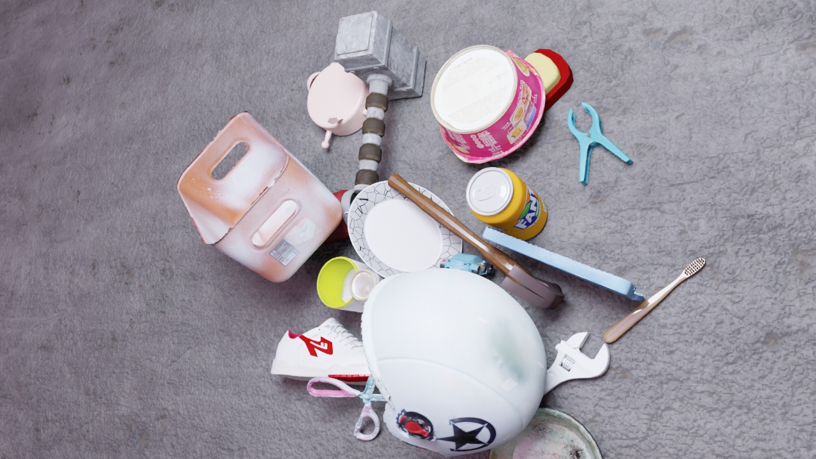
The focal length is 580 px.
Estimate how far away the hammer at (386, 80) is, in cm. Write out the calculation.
Edges: (342, 17), (349, 207)
Actual size across the view ≈ 31.6 cm
Size in pixels = √((349 − 342)² + (207 − 17)²) = 190 px
Distance from the camera = focal length × actual size / size in pixels = 580 × 31.6 / 190 = 96.5 cm
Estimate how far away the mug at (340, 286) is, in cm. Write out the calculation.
Edges: (345, 256), (336, 309)
Actual size across the view ≈ 8.9 cm
Size in pixels = √((345 − 336)² + (309 − 256)²) = 54 px
Distance from the camera = focal length × actual size / size in pixels = 580 × 8.9 / 54 = 95.6 cm
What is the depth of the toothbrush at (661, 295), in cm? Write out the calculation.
Edges: (604, 341), (704, 258)
Actual size across the view ≈ 17.2 cm
Size in pixels = √((704 − 604)² + (341 − 258)²) = 130 px
Distance from the camera = focal length × actual size / size in pixels = 580 × 17.2 / 130 = 76.7 cm
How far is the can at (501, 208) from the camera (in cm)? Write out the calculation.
Edges: (473, 175), (539, 233)
Actual size across the view ≈ 12.6 cm
Size in pixels = √((539 − 473)² + (233 − 175)²) = 88 px
Distance from the camera = focal length × actual size / size in pixels = 580 × 12.6 / 88 = 83.0 cm
